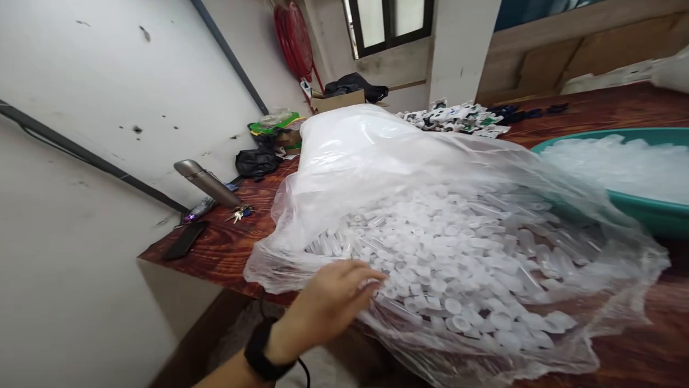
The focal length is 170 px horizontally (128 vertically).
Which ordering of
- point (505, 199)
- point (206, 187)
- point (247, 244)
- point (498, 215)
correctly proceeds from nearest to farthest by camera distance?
point (498, 215) < point (505, 199) < point (247, 244) < point (206, 187)

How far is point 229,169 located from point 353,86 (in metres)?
0.760

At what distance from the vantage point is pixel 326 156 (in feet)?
1.532

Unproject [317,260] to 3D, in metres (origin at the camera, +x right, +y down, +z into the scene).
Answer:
(-0.050, 0.163, 0.318)

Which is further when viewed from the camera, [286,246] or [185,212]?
[185,212]

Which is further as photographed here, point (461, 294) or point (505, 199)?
point (505, 199)

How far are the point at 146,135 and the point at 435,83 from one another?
191.3 cm

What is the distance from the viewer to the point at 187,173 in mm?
507

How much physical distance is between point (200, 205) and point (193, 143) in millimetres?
334

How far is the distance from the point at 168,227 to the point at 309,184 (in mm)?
638

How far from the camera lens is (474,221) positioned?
1.105 ft

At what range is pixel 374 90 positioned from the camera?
2.785ft

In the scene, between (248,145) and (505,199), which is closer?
(505,199)

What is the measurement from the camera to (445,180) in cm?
41.0

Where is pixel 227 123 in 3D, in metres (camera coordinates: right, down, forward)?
(-0.545, -0.434, 0.767)

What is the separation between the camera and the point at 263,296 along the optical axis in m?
0.323

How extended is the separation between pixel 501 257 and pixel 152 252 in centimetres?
90.0

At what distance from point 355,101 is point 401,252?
2.548 ft

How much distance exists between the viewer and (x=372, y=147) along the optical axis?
42.7 centimetres

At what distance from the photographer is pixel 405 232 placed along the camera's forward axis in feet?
1.116

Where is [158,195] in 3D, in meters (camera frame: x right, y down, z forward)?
(-0.670, 0.006, 0.577)

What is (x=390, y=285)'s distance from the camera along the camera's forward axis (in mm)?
284

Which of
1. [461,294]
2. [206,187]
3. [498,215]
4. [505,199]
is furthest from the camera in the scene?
[206,187]
